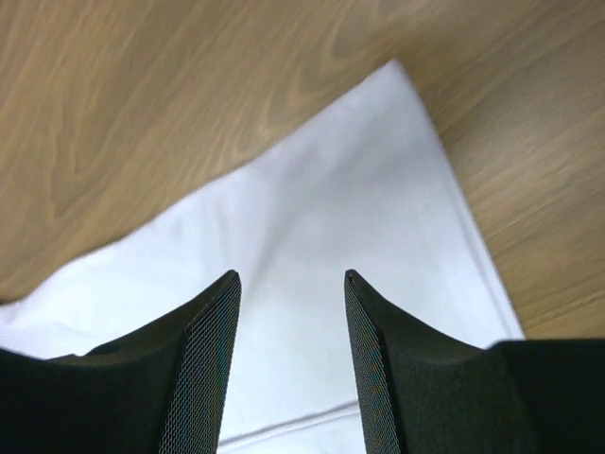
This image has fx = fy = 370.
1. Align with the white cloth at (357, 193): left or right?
Right.
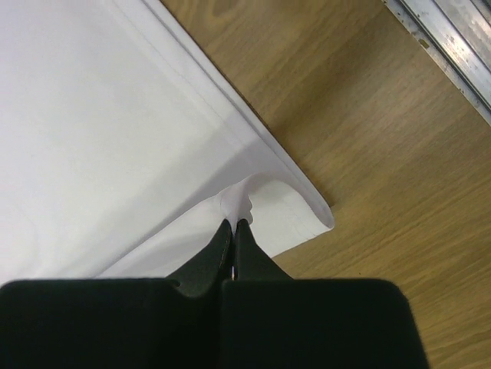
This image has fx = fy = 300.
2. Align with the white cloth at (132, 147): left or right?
Left.
